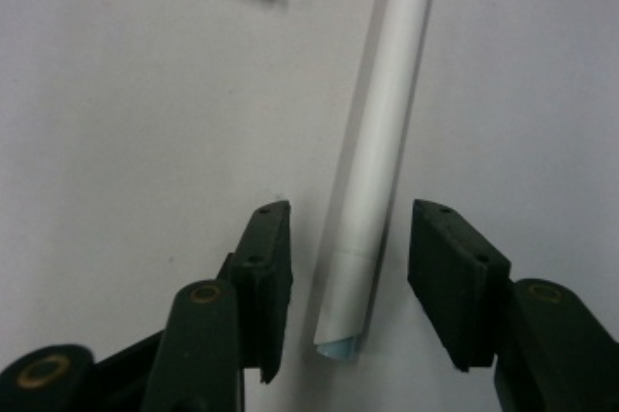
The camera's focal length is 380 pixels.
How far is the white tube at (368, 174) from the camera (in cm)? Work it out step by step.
True span ≈ 1.3 cm
Edge pixels: (351, 171), (393, 179)
Span in the image = sqrt((393 - 351)^2 + (179 - 171)^2) = 43 px
Depth = focal length * true span / span in the image = 380 * 1.3 / 43 = 11.5 cm
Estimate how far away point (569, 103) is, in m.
0.122
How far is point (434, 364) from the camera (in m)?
0.110
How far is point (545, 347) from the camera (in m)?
0.054
